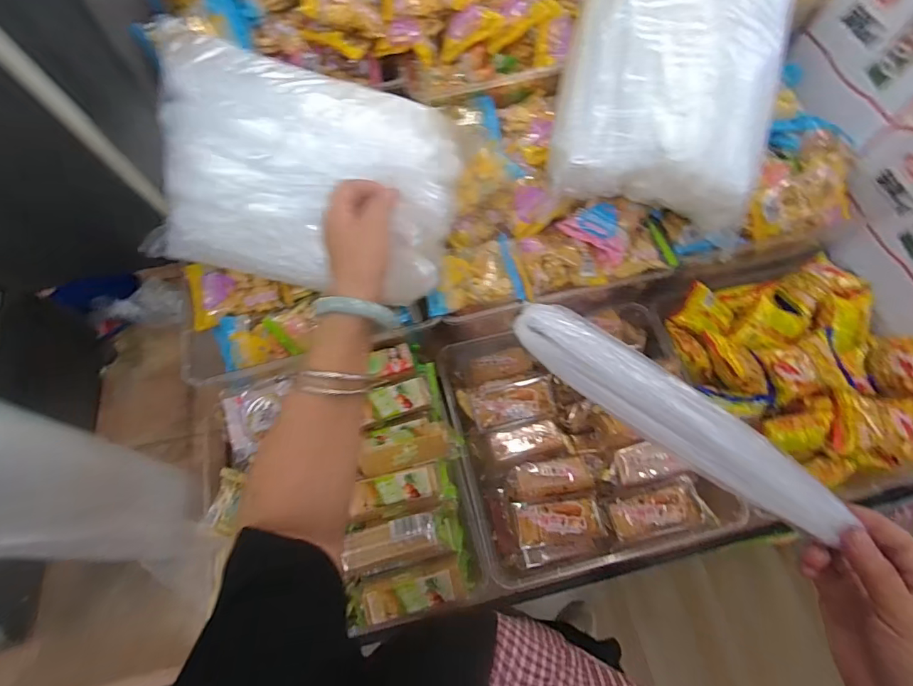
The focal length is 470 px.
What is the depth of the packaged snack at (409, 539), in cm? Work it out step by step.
Endpoints: (342, 558), (461, 526)
Actual span ≈ 12.8 cm
Span in pixels = √((461 − 342)² + (558 − 526)²) = 123 px
Distance from the camera = focal length × actual span / span in pixels = 470 × 12.8 / 123 = 48.9 cm
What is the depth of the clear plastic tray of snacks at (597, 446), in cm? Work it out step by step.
Endpoints: (478, 595), (766, 518)
Actual span ≈ 36.6 cm
Span in pixels = √((766 − 478)² + (595 − 518)²) = 298 px
Distance from the camera = focal length × actual span / span in pixels = 470 × 36.6 / 298 = 57.7 cm
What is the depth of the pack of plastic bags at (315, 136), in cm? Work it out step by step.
Endpoints: (161, 137), (456, 201)
Actual span ≈ 31.2 cm
Span in pixels = √((456 − 161)² + (201 − 137)²) = 302 px
Distance from the camera = focal length × actual span / span in pixels = 470 × 31.2 / 302 = 48.6 cm
